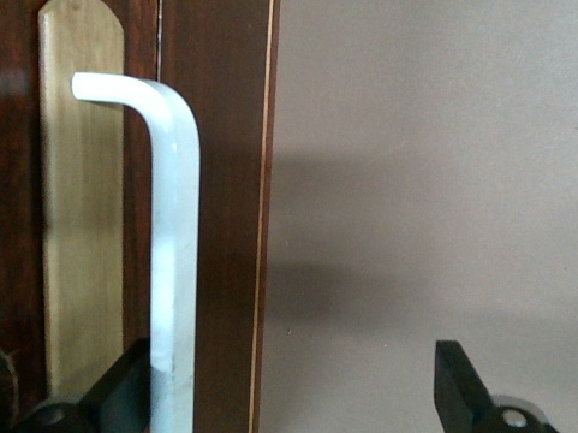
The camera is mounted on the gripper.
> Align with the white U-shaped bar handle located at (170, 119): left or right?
Left
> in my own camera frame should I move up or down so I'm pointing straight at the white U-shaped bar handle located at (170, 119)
Up
